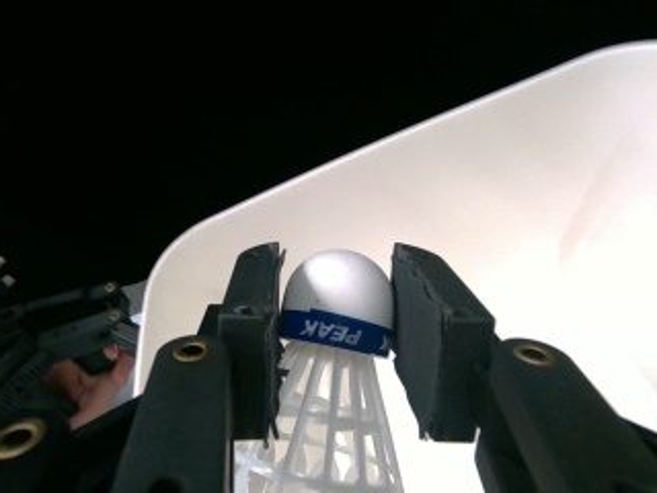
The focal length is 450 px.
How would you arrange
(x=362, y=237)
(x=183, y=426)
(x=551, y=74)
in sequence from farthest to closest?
(x=362, y=237) → (x=551, y=74) → (x=183, y=426)

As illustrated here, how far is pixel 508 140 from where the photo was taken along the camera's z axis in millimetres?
235

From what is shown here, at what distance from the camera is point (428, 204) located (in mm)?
253

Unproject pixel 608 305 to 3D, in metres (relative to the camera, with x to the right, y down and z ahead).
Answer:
(0.173, 0.036, 0.291)

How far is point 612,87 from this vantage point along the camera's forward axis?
0.732ft

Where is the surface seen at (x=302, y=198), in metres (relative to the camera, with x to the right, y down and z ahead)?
(-0.014, -0.025, 0.228)

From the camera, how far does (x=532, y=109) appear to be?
22.5cm

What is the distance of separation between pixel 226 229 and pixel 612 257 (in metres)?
0.233

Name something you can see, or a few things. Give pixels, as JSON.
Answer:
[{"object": "white skirt", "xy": [329, 422]}]

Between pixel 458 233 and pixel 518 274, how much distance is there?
67 millimetres

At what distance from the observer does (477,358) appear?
7.4cm

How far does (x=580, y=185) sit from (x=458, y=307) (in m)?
0.232

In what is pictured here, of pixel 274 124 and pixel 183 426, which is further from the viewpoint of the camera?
pixel 274 124

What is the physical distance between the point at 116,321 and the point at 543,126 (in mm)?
251

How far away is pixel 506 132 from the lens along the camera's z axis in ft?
0.757

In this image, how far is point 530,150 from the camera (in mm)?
242

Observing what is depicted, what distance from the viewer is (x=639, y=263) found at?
272 mm

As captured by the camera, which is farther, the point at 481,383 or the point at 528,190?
the point at 528,190
